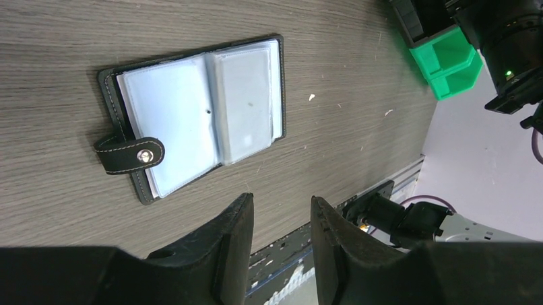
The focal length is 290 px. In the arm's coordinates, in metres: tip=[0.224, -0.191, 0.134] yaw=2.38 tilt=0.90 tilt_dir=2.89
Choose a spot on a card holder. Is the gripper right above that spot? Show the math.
Card holder: pixel (196, 118)
Going straight down, the gripper lands at: (173, 142)
Error right in the picture ≈ 0.022 m
Error up in the picture ≈ 0.012 m
Picture right, in the arm's axes = (cos(yaw), sin(yaw)) = (cos(2.38), sin(2.38)) = (-0.724, 0.690)
Picture up, in the arm's axes = (-sin(yaw), cos(yaw)) = (-0.690, -0.724)
Move = error right × picture right + error up × picture up = 0.022 × (-0.724, 0.690) + 0.012 × (-0.690, -0.724) = (-0.024, 0.006) m
Goal = tip + move = (0.224, -0.191) + (-0.024, 0.006) = (0.200, -0.185) m
Length of the move = √((-0.024)² + 0.006²) = 0.025 m
Lined up (within 0.02 m)? 0.025 ≥ 0.02, so no
